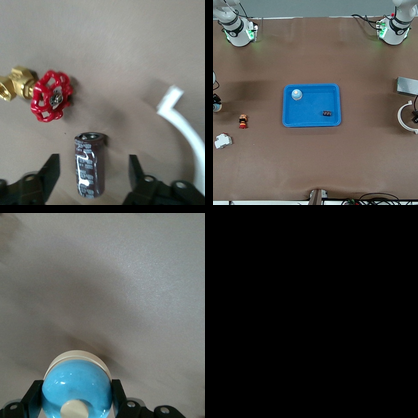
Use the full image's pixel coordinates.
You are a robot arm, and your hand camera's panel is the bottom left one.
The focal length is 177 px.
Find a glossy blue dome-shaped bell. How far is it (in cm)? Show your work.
Pixel: (77, 382)
Edge pixels: (42, 390), (111, 390)
Apparent span = 111 - 42 = 69 px
Physical span ≈ 5.4 cm
Distance from the camera = focal length * physical span / apparent span = 177 * 5.4 / 69 = 13.9 cm
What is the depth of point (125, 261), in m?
0.16
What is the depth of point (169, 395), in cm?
19.0
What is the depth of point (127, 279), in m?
0.17
